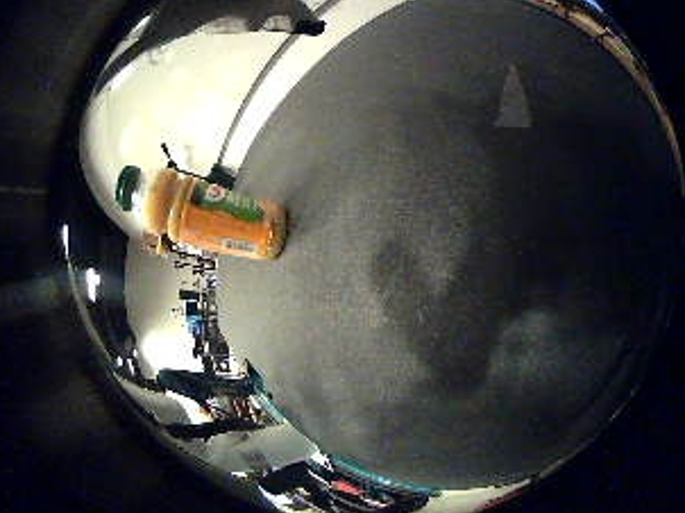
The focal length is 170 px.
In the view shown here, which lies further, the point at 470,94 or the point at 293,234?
the point at 293,234

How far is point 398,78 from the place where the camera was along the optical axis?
104mm

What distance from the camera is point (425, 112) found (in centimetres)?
8.5

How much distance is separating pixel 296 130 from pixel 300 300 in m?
0.291

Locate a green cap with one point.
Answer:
(128, 187)

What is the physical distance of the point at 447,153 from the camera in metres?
0.075

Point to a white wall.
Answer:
(193, 96)

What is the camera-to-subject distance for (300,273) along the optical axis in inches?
6.51

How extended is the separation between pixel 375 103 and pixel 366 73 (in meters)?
0.092

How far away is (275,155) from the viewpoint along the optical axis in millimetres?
313

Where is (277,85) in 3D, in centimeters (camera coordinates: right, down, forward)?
(-31.3, -67.2, 46.7)

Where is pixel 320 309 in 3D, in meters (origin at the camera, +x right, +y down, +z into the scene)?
(-0.018, 0.043, 0.139)

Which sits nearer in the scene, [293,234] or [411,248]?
[411,248]

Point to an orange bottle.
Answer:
(214,216)

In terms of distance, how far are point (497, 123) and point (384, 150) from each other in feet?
0.266

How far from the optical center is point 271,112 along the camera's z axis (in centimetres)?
61.0

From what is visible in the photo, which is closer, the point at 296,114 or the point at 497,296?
the point at 497,296

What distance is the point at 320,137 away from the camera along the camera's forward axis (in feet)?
0.604

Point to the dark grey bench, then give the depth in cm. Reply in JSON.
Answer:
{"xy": [454, 266], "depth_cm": 7.2}

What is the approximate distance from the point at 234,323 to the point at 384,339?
0.385m

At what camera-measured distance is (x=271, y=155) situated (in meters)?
0.341
